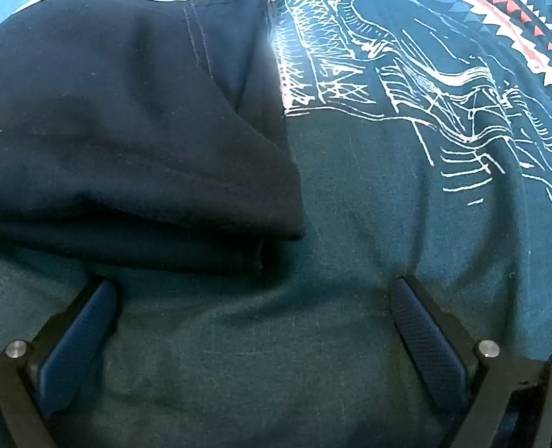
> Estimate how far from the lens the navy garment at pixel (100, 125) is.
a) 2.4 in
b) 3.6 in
b)
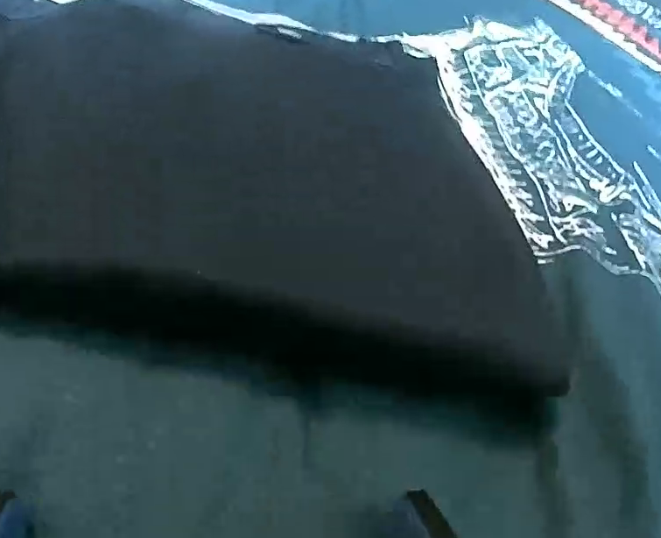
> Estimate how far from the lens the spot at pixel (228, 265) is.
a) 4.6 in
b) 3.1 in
a)
